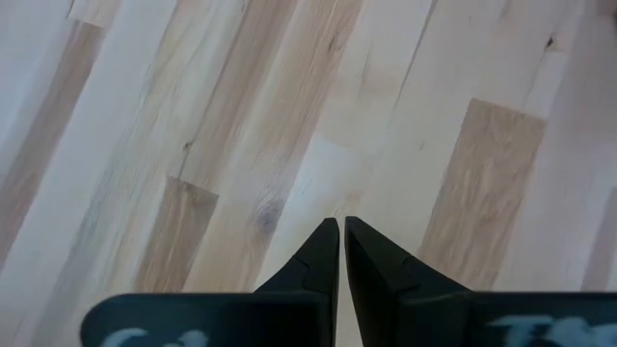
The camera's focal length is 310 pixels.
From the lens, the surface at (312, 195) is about 20 centimeters away.
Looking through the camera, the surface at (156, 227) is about 21 centimeters away.
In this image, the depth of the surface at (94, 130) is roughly 23 centimeters.
